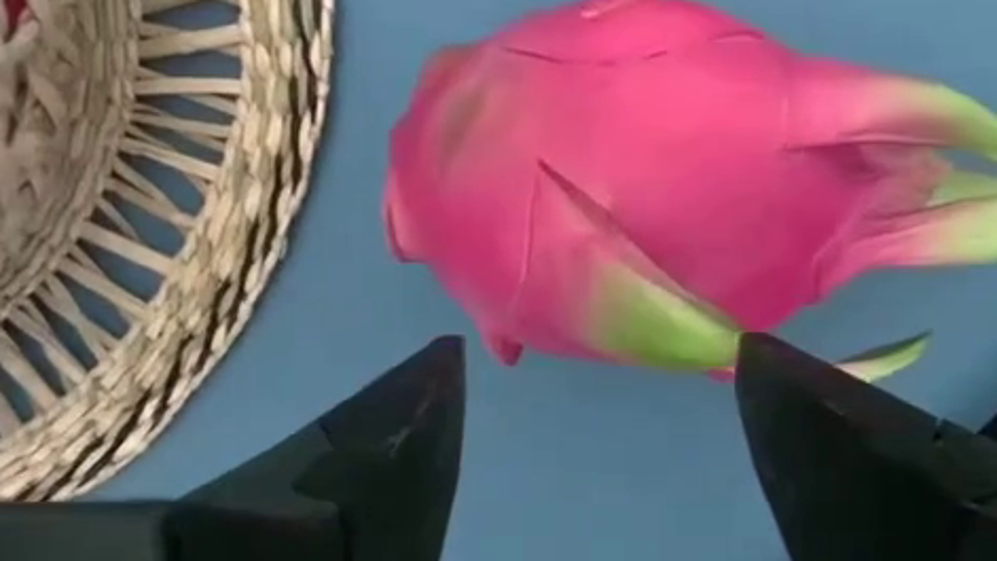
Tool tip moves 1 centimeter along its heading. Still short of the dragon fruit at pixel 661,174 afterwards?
Yes
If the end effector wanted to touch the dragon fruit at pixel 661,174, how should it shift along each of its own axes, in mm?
Shift 13 millimeters right, 24 millimeters up and 25 millimeters forward.
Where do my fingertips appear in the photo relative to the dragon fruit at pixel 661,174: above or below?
In the photo, the fingertips are below the dragon fruit at pixel 661,174.
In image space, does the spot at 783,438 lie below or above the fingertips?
In the picture, the spot at 783,438 is below the fingertips.
